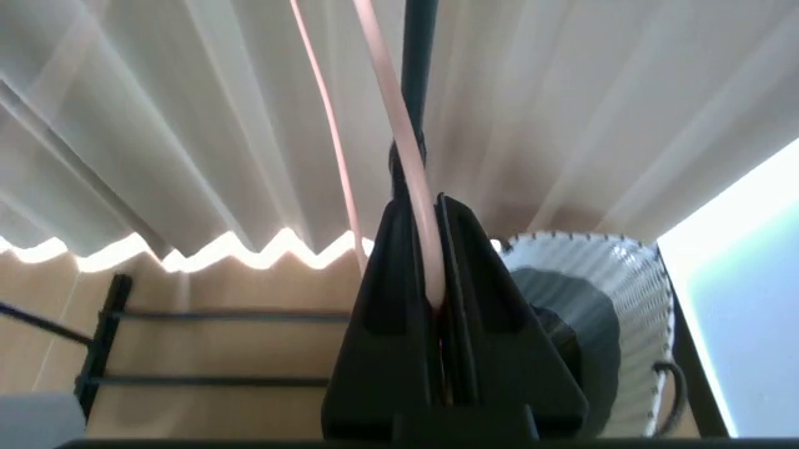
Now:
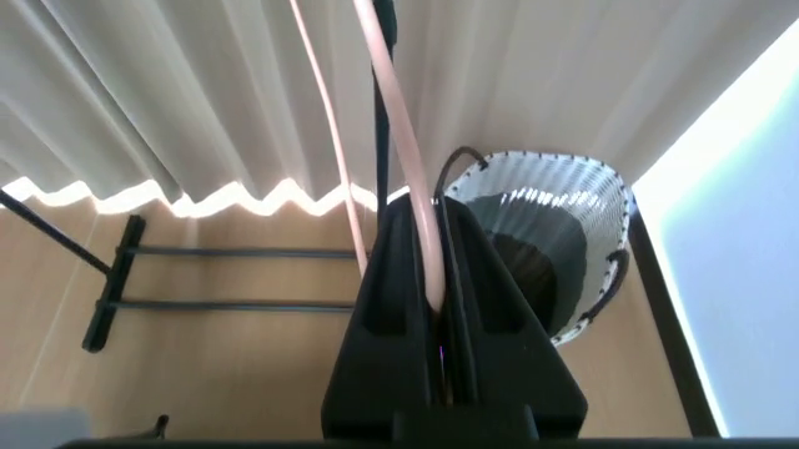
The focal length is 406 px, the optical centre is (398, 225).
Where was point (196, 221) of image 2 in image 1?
[188, 276]
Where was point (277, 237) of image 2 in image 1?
[276, 296]
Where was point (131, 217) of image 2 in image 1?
[116, 276]
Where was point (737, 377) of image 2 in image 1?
out of view
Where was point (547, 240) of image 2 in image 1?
[572, 309]
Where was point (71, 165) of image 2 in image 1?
[47, 226]
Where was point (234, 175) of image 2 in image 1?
[225, 226]
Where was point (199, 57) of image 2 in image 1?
[190, 124]
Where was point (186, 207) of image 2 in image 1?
[177, 262]
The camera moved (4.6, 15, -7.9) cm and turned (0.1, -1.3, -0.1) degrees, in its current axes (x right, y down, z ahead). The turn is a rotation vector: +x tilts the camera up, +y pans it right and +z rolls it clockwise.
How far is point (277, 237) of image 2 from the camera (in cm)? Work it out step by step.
Same point in image 1: (276, 296)
Lens distortion: small
Corrected for the turn = (276, 296) rotated by (-0.1, 1.3, 0.1) degrees = (286, 296)
Parallax in y = 296 - 237 = 59 px
Pixels from centre = 296 - 225 = 71 px
Depth = (focal length * move down - pixels from centre * move ahead) / parallax = (406 * 15 - 71 * (-7.9)) / 59 = (6090 - (-560.9)) / 59 = 6650.9 / 59 = 112.7 cm
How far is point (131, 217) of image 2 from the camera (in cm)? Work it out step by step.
Same point in image 1: (116, 276)
Lens distortion: small
Corrected for the turn = (116, 276) rotated by (-0.1, 1.3, 0.1) degrees = (129, 275)
Parallax in y = 275 - 217 = 58 px
Pixels from centre = 275 - 225 = 50 px
Depth = (focal length * move down - pixels from centre * move ahead) / parallax = (406 * 15 - 50 * (-7.9)) / 58 = (6090 - (-395)) / 58 = 6485 / 58 = 111.8 cm
